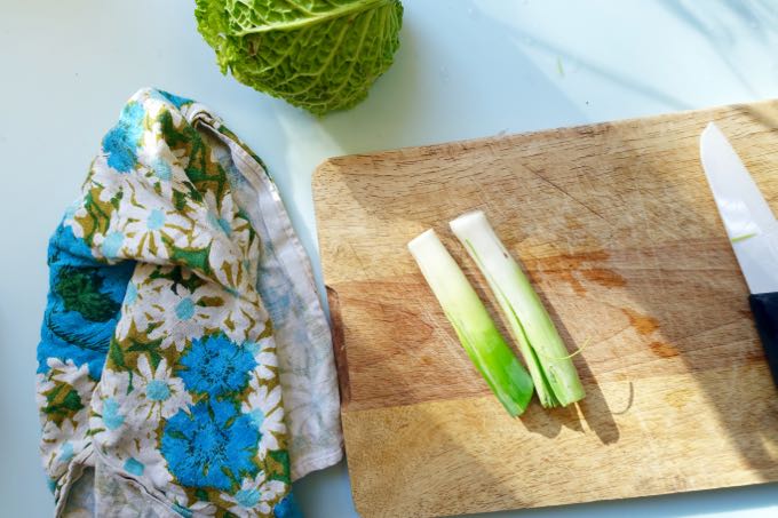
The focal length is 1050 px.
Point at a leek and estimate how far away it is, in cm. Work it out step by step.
Pixel: (521, 313)
Endpoints: (468, 213), (571, 400)
Size in the image = √((571 − 468)² + (400 − 213)²) = 213 px
Real size ≈ 14.5 cm
Distance = focal length × real size ÷ size in the image = 1050 × 14.5 ÷ 213 = 71.5 cm
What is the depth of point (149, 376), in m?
0.71
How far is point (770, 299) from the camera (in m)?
0.70
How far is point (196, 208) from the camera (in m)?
0.71
